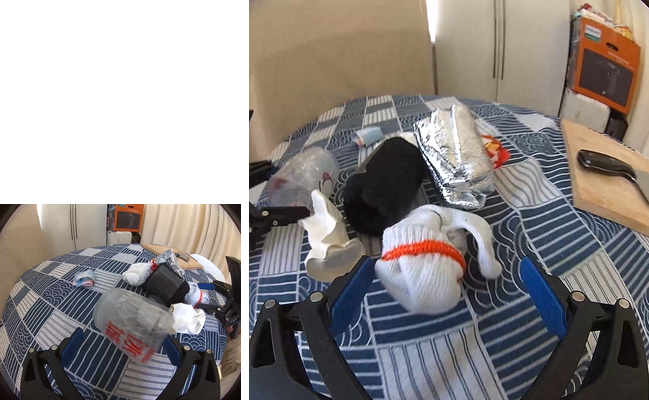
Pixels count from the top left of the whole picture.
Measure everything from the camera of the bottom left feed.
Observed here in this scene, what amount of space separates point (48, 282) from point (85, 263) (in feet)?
0.42

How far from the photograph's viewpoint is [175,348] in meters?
0.07

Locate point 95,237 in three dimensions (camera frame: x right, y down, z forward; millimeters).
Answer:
(-374, -974, 1111)

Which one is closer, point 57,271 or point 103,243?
point 57,271

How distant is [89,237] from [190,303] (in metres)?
1.45

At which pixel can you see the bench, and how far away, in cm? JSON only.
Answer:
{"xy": [45, 297], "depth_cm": 15.9}

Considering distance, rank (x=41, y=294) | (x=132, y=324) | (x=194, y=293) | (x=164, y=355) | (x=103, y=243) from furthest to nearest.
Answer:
(x=103, y=243), (x=41, y=294), (x=194, y=293), (x=164, y=355), (x=132, y=324)

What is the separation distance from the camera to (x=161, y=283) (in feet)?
0.46

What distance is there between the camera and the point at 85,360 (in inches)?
3.88

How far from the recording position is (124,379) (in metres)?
0.09

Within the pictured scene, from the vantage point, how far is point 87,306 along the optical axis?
15.5 centimetres

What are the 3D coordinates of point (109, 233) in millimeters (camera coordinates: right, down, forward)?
(-165, -1031, 1099)

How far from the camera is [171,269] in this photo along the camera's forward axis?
0.455ft

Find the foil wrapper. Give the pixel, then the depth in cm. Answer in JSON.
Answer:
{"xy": [170, 259], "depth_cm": 15.2}

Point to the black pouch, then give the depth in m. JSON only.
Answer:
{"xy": [167, 285], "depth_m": 0.133}

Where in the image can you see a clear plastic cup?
[131, 324]

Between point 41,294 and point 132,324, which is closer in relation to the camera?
point 132,324

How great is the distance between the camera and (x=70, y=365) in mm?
90

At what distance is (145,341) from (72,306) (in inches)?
5.40

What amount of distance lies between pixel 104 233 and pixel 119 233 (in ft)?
1.00

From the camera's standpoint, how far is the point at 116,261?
0.881 ft
